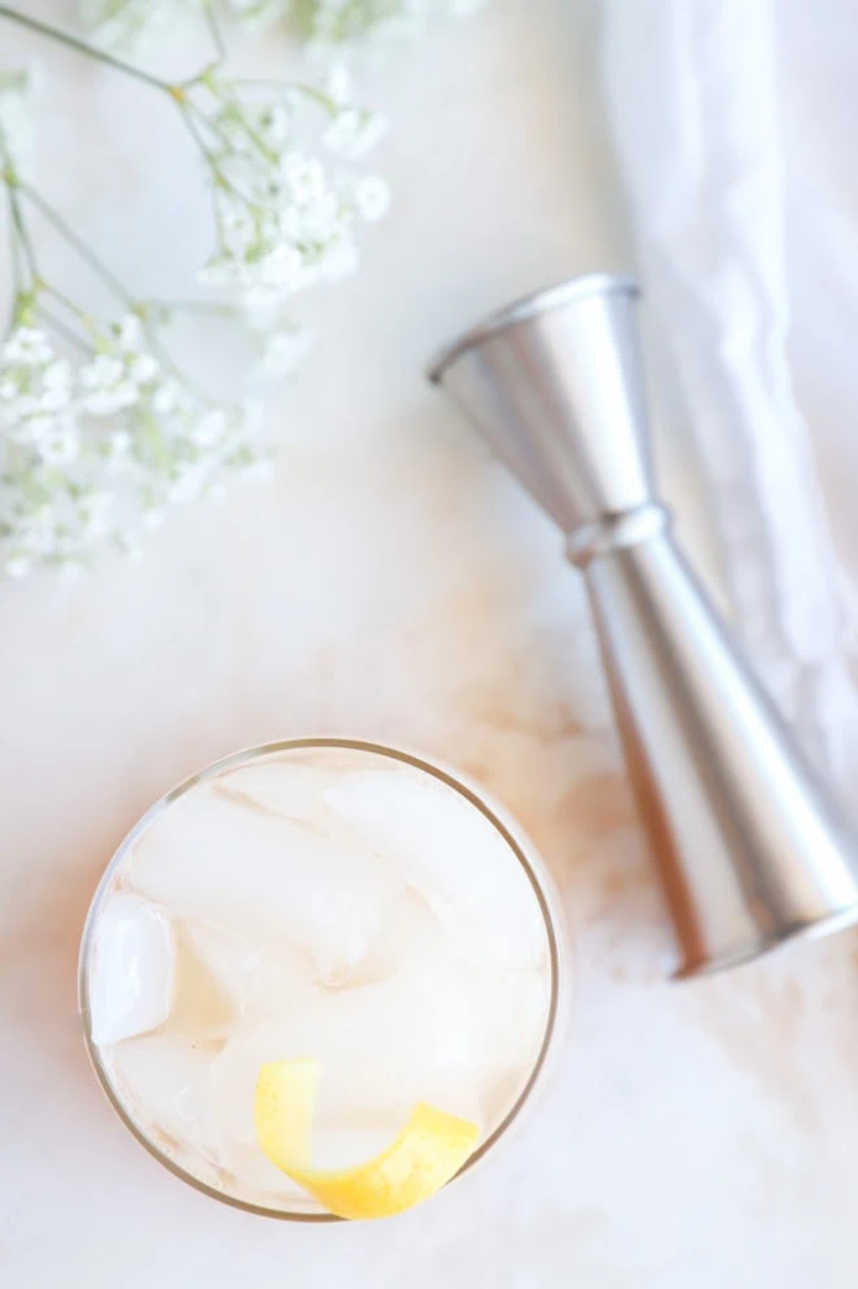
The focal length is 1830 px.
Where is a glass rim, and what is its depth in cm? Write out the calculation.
Position in the image: (297, 745)
Endpoints: (86, 1041), (542, 862)
Size in the image = sqrt((542 - 86)^2 + (1041 - 862)^2) = 490 px
True size ≈ 8.5 cm
Depth = focal length * true size / size in the image = 1830 * 8.5 / 490 = 31.7 cm
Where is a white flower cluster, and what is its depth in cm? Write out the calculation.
Position in the image: (286, 192)
Endpoints: (273, 307), (297, 89)
Size in the image = sqrt((297 - 273)^2 + (307 - 89)^2) = 219 px
True size ≈ 3.9 cm
Depth = focal length * true size / size in the image = 1830 * 3.9 / 219 = 32.6 cm
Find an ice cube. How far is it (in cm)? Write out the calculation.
Position in the image: (265, 877)
Endpoints: (141, 838), (385, 919)
Size in the image = sqrt((385 - 141)^2 + (919 - 838)^2) = 257 px
True size ≈ 4.4 cm
Depth = focal length * true size / size in the image = 1830 * 4.4 / 257 = 31.3 cm
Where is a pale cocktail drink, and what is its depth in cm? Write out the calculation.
Position in the image: (315, 963)
Endpoints: (89, 1033), (541, 889)
Size in the image = sqrt((541 - 89)^2 + (1033 - 889)^2) = 474 px
True size ≈ 8.1 cm
Depth = focal length * true size / size in the image = 1830 * 8.1 / 474 = 31.3 cm
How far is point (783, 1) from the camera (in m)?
0.349
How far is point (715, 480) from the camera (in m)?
0.354
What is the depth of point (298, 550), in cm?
36.3
